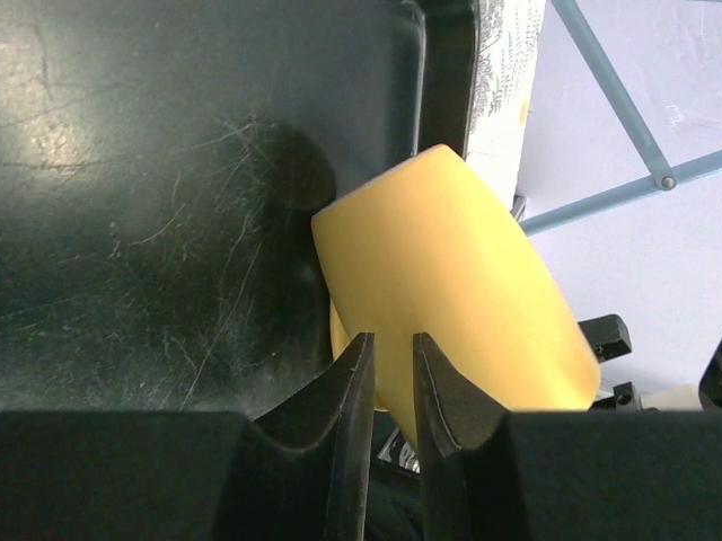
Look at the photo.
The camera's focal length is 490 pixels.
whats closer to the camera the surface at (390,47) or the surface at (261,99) The surface at (261,99).
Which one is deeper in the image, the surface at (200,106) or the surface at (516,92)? The surface at (516,92).
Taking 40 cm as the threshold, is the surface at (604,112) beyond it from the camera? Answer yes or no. Yes.
